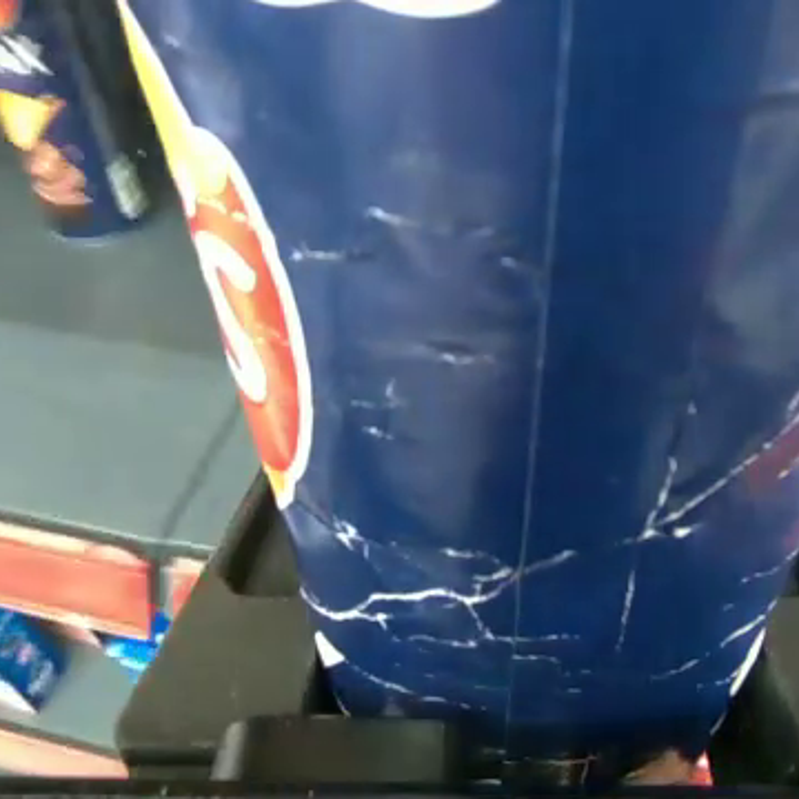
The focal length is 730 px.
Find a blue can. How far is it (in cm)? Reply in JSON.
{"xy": [21, 34], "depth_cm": 37.5}
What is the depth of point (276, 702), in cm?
7.2
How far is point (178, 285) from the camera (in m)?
0.449
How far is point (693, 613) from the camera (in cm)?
6.6
